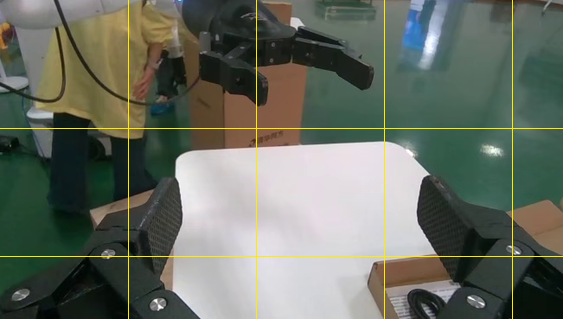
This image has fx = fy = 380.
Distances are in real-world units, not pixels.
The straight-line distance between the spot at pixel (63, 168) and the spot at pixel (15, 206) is 50cm.
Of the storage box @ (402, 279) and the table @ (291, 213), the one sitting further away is the table.
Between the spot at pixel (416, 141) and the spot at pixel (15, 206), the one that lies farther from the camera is the spot at pixel (416, 141).
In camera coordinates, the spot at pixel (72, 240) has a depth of 159cm.
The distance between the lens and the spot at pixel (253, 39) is 36cm.
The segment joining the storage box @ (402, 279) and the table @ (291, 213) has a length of 23cm.
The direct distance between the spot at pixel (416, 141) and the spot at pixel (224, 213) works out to 195cm.
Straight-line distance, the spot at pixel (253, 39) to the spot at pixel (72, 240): 158cm.
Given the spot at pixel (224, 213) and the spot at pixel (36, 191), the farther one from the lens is the spot at pixel (36, 191).
